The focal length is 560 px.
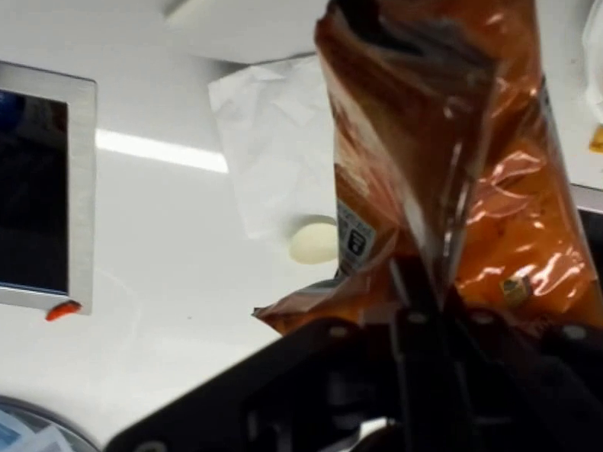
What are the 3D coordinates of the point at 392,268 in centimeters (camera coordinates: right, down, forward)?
(2.5, 1.2, 15.5)

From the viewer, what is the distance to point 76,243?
411mm

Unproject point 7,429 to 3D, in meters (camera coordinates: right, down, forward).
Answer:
(-0.260, 0.180, 0.498)

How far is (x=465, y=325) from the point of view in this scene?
0.125m

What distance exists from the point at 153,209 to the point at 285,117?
0.381 feet

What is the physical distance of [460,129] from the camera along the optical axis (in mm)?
124

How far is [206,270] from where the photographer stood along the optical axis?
0.427 metres

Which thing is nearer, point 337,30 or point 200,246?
point 337,30

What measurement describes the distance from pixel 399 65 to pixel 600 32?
0.885ft

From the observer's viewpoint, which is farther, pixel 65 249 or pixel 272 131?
pixel 65 249

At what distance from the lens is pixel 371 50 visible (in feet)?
0.439

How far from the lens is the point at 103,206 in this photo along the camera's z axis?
39.8 centimetres

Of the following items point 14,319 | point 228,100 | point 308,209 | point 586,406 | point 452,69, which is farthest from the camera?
point 14,319

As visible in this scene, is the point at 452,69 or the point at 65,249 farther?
the point at 65,249

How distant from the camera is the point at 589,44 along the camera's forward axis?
0.336 m

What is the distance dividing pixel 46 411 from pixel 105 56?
1.090 feet

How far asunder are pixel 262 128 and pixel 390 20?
0.242 metres

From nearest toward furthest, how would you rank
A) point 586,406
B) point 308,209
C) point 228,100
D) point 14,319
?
point 586,406
point 228,100
point 308,209
point 14,319

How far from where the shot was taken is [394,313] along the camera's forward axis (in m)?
0.129

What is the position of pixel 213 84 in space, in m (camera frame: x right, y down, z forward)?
(-0.055, -0.088, 0.354)

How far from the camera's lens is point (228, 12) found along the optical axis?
33.8 cm
